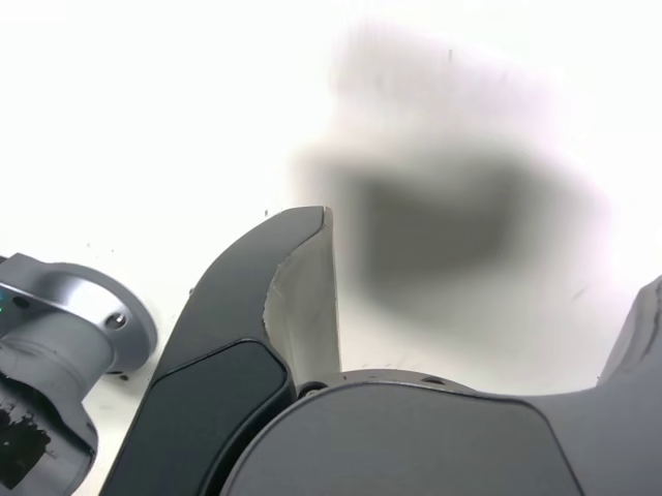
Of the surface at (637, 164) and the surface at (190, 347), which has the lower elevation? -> The surface at (637, 164).
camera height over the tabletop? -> 204 millimetres.
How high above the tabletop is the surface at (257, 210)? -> 0 millimetres.
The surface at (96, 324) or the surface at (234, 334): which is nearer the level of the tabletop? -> The surface at (96, 324).
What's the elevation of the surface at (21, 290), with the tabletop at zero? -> 27 millimetres.
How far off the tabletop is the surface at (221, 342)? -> 154 millimetres.
